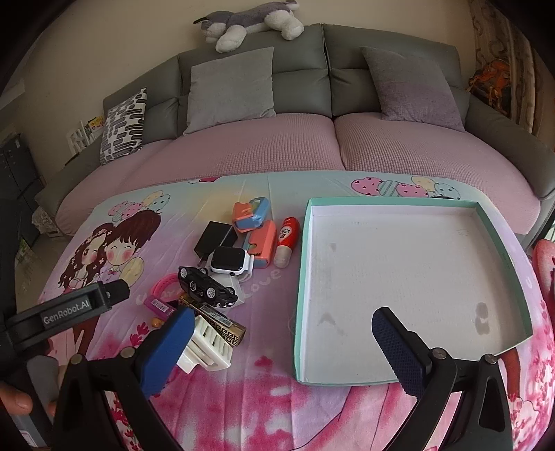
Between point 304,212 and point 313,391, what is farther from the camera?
point 304,212

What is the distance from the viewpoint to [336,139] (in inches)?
24.09

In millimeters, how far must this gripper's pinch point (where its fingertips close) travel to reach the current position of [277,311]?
102

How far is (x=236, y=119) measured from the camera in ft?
2.41

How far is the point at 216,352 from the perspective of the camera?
6.72 inches

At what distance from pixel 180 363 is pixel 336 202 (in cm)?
27.4

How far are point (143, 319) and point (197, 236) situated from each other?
153 mm

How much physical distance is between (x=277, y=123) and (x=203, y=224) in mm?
513

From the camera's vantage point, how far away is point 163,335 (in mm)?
77

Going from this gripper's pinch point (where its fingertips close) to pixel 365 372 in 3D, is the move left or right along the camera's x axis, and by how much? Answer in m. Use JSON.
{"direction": "right", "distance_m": 0.078}

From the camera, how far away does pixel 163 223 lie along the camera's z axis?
0.36 m

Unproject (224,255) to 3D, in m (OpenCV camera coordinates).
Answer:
(-0.064, 0.012, 0.235)

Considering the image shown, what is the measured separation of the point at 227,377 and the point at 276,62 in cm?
110.8

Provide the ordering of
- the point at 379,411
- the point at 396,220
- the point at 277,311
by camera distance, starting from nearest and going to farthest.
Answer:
1. the point at 379,411
2. the point at 277,311
3. the point at 396,220

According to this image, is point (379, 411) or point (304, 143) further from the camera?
point (304, 143)

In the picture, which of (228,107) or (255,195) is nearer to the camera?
(255,195)

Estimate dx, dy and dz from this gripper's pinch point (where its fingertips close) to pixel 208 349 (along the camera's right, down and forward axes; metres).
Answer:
(-0.067, 0.057, 0.038)

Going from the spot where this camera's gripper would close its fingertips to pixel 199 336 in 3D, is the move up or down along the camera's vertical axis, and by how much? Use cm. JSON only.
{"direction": "down", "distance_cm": 4.3}

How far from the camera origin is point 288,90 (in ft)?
2.45

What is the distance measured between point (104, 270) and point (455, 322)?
1.809 feet

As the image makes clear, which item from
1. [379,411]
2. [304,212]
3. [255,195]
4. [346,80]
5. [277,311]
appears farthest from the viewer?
[346,80]

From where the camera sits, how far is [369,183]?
0.35 metres

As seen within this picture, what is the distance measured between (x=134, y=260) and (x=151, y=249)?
4.0 cm

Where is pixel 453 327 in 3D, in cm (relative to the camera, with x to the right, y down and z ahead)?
(18.9, 9.0, 16.3)

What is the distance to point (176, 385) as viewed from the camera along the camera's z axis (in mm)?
172

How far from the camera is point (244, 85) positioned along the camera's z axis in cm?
68.0

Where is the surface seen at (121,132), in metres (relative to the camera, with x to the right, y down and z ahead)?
(-0.858, -0.607, 0.784)
